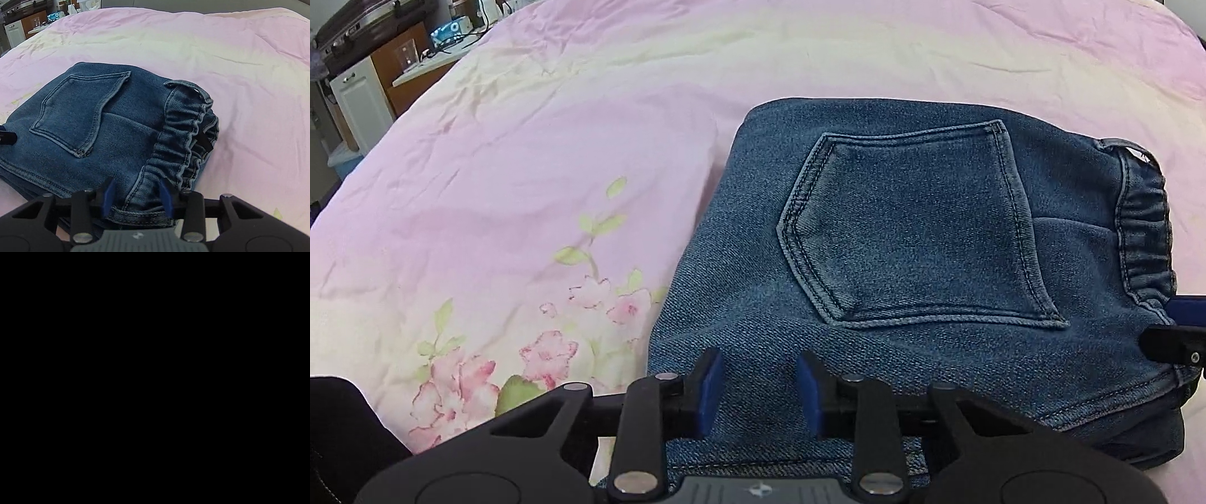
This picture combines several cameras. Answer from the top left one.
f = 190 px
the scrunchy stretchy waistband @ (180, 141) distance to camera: 14 centimeters
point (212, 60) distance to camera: 40 centimeters
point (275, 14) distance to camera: 61 centimeters
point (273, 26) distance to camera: 55 centimeters
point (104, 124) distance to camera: 18 centimeters
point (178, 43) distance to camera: 46 centimeters
